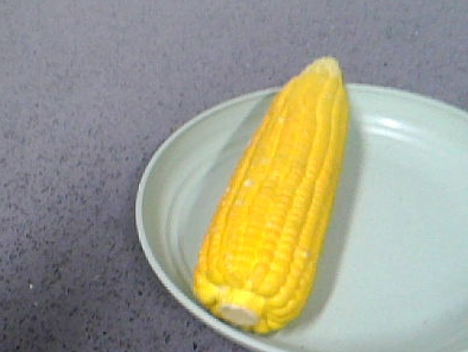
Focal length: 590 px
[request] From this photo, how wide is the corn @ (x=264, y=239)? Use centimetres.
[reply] About 4.8 cm
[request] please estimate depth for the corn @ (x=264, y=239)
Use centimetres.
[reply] About 25.1 cm
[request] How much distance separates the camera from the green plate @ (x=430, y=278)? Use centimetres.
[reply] About 27.8 cm
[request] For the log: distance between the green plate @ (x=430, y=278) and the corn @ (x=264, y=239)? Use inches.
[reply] About 3.4 in
